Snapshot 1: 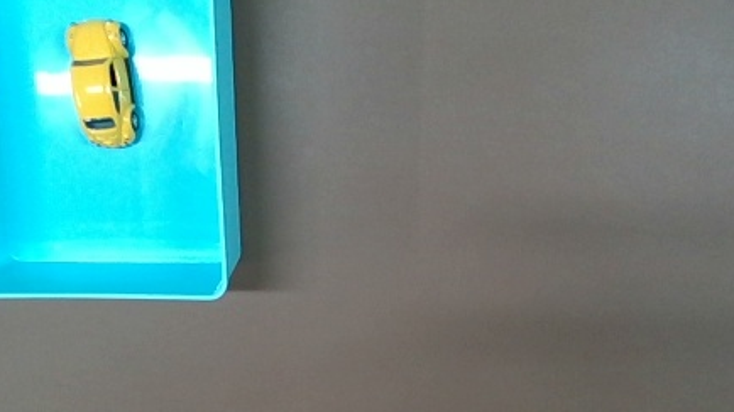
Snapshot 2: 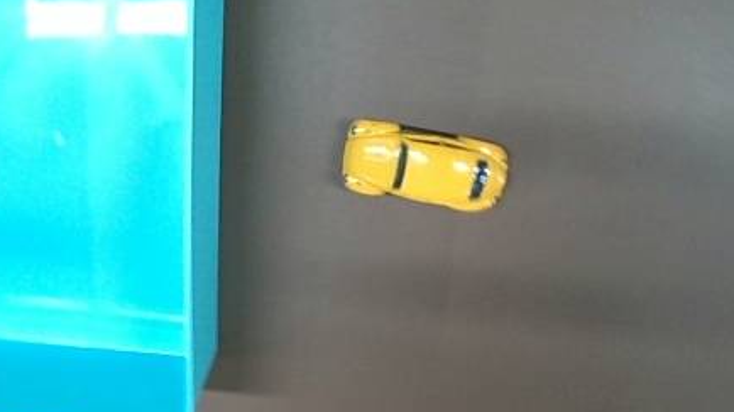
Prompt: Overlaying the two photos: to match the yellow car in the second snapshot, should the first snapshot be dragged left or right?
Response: Right

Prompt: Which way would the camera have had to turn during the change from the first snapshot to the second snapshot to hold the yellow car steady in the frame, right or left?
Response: Right

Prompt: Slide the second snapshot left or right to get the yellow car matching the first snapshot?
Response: Left

